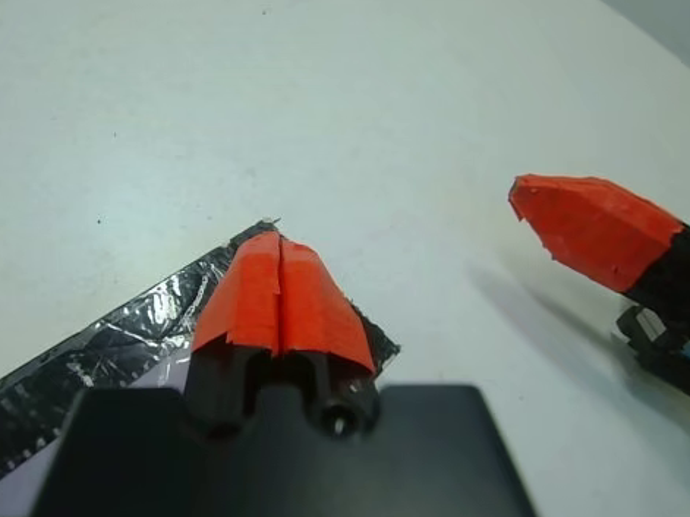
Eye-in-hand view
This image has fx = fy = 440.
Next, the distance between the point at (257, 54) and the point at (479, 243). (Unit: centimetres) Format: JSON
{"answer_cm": 13.7}
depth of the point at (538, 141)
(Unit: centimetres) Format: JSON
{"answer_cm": 29.1}
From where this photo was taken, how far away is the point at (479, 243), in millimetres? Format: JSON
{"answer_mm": 208}
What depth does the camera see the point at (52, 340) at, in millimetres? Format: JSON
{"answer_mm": 104}
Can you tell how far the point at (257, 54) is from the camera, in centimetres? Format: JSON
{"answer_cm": 21.5}
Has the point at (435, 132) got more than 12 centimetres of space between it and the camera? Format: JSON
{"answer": true}
